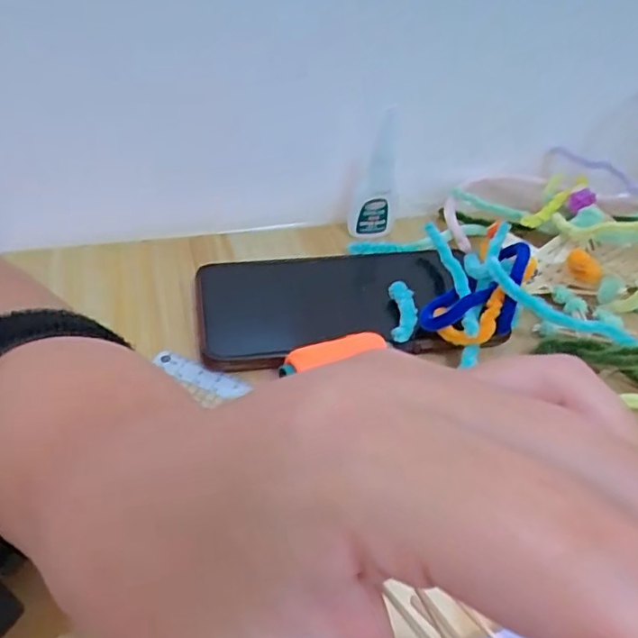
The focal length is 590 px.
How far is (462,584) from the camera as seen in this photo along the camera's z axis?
0.074 metres

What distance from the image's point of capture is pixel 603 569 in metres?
0.069

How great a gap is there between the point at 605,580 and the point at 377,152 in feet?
1.071

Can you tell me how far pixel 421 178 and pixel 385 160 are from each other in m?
0.046

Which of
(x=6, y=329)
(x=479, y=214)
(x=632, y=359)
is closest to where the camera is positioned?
(x=6, y=329)

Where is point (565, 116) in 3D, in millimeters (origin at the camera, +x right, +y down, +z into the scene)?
(177, -145, 420)

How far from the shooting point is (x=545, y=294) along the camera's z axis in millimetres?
349

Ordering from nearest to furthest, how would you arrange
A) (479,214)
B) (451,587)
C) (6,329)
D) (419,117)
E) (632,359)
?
(451,587)
(6,329)
(632,359)
(419,117)
(479,214)

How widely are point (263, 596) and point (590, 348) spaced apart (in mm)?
263

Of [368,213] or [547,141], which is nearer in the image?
[368,213]

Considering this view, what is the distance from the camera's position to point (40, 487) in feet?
0.446

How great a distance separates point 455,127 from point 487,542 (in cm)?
35.6

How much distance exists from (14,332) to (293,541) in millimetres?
133

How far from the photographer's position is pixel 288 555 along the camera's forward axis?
83 mm

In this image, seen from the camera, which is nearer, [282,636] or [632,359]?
[282,636]

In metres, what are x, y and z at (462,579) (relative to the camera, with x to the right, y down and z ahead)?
(0.018, 0.033, 0.074)

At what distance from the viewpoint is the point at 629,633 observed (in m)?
0.067

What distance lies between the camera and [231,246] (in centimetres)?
38.5

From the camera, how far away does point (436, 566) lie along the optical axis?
2.95 inches

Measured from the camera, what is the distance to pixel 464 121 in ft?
1.263

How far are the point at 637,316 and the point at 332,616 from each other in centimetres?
31.6

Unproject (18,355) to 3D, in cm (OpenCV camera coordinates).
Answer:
(-8.8, 1.1, 17.2)

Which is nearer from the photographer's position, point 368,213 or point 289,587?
point 289,587
